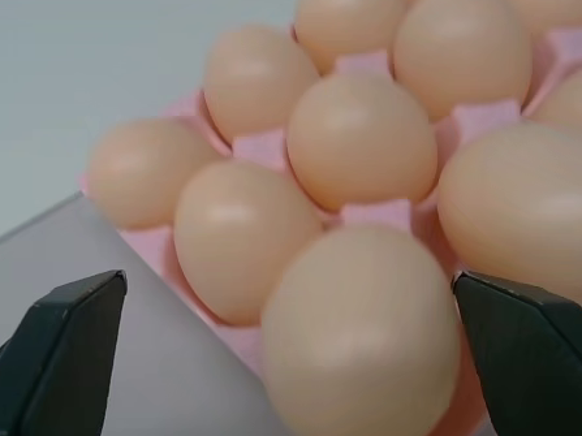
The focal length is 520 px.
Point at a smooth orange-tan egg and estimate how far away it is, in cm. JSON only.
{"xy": [361, 137], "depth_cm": 13.4}
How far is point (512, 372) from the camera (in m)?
0.081
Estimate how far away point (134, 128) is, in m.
0.155
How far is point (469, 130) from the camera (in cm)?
13.8
